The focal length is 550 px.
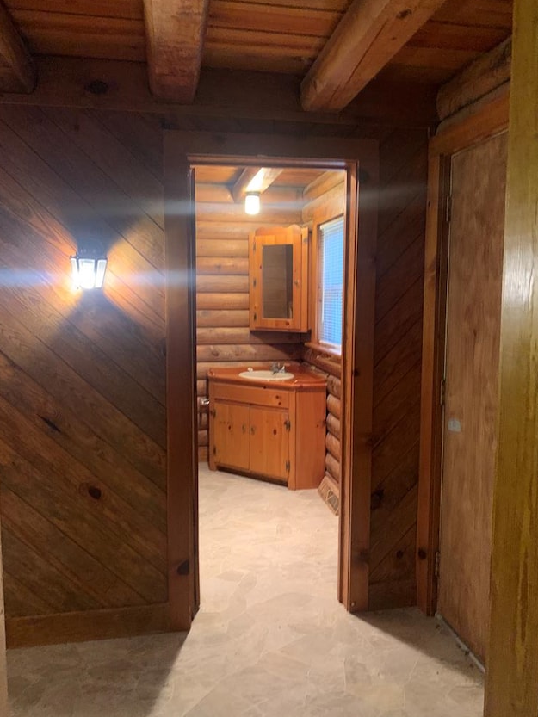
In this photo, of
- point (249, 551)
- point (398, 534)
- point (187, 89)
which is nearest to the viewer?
point (187, 89)

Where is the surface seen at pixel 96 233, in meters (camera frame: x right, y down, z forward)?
(-0.75, -0.54, 2.41)

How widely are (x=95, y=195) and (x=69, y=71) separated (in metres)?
0.50

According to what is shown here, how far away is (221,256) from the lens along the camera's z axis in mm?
5207

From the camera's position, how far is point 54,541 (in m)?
2.50

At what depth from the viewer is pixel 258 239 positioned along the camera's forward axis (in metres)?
5.09

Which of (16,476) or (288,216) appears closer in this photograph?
(16,476)

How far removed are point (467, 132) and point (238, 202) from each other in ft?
10.1

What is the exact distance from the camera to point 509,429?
73cm

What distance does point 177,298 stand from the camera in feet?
8.17

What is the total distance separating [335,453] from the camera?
14.0 feet

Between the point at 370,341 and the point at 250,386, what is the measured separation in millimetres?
2089

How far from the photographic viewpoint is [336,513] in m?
4.02

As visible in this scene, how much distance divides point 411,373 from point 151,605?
1.66 metres

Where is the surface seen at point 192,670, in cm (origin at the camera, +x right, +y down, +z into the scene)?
(-32, 132, 234)

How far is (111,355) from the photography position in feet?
8.10

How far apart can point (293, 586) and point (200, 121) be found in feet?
7.87

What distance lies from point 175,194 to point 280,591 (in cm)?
209

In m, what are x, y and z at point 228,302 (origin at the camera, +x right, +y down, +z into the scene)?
(-0.38, -0.53, 5.26)

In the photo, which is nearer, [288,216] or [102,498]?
[102,498]

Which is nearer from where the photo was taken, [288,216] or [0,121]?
[0,121]

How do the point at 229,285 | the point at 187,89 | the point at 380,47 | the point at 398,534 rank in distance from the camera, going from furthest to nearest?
1. the point at 229,285
2. the point at 398,534
3. the point at 187,89
4. the point at 380,47

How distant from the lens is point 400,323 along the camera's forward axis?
2.69m
